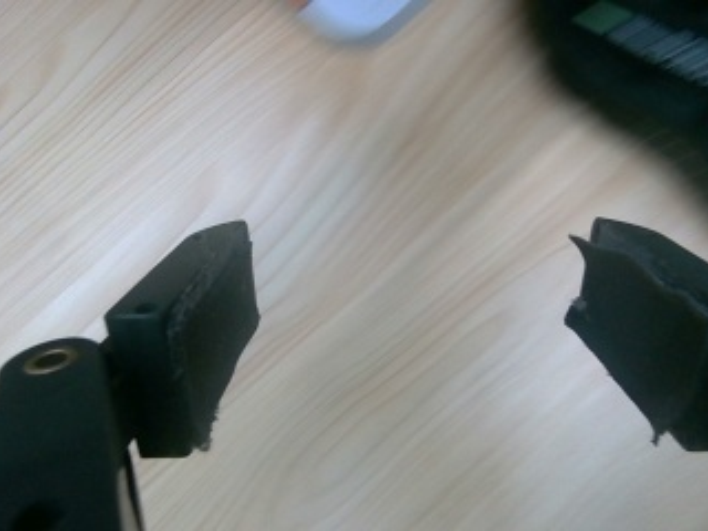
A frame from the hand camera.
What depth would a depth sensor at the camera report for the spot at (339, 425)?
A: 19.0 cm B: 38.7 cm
A
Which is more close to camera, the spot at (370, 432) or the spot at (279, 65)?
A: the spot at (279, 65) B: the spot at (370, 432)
B
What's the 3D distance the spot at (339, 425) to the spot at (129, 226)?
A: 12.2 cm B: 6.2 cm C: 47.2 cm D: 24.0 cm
A
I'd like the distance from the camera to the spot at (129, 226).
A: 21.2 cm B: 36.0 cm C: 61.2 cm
A
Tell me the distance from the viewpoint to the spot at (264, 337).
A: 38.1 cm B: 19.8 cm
B
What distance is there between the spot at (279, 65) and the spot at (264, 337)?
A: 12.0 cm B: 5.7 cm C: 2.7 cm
A
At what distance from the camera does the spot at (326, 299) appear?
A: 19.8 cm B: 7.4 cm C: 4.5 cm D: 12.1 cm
A
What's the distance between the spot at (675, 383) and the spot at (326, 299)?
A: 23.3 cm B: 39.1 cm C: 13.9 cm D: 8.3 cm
C
